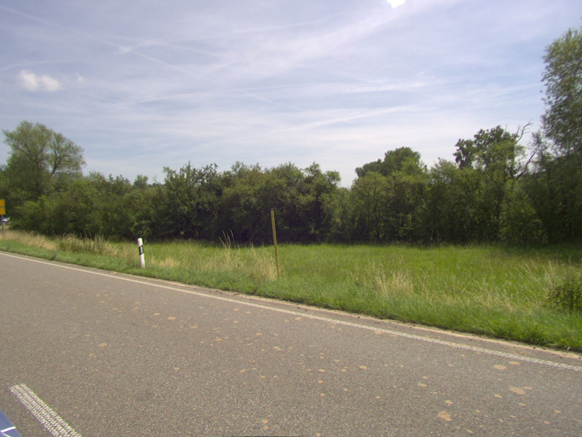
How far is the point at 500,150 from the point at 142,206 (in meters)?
29.3

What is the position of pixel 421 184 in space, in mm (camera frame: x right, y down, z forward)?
(8519, -2161, 24500)

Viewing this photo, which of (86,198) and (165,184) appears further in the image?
(86,198)

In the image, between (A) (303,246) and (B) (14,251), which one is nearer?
(B) (14,251)

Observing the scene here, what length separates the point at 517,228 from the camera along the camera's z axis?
21.7m

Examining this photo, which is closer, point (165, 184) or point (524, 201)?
point (524, 201)

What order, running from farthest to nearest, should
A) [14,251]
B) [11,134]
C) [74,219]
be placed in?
[11,134] > [74,219] > [14,251]

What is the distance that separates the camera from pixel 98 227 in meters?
34.9

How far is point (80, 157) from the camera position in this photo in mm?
54525

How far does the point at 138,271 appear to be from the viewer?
385 inches

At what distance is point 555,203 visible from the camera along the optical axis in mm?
20513

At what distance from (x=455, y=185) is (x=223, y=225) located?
16.6 metres

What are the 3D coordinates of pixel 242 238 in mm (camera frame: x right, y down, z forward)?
(-3815, 1547, 28354)

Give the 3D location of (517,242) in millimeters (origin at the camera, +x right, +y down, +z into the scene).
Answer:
(13141, 1341, 22079)

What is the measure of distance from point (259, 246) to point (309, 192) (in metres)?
5.58

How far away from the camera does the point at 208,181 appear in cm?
3243

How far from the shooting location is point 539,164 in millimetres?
22115

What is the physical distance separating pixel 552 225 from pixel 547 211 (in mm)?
1004

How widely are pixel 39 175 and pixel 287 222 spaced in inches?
1686

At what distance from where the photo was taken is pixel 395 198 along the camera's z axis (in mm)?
25226

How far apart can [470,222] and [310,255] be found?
34.0 ft

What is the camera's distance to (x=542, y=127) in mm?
23666

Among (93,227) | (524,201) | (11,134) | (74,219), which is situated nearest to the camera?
(524,201)
